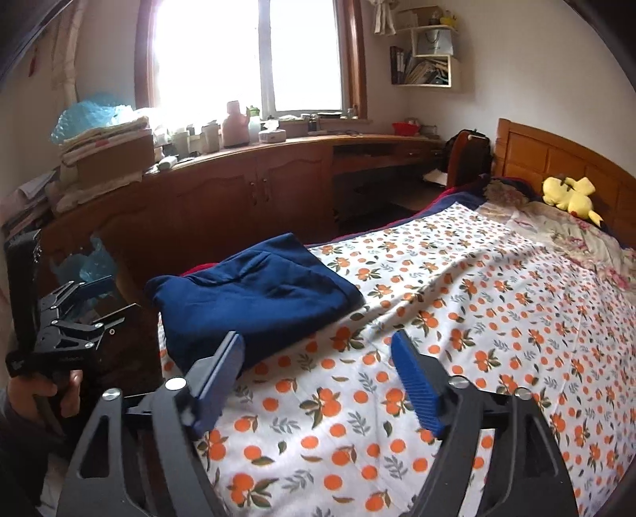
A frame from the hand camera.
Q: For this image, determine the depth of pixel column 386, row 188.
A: Its depth is about 134.9 cm.
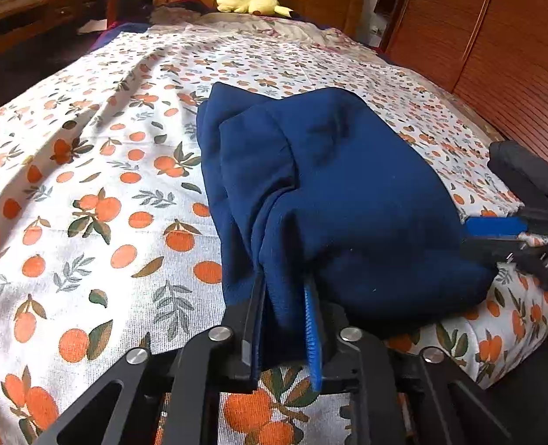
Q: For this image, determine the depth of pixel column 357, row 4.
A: Its depth is about 148.2 cm.
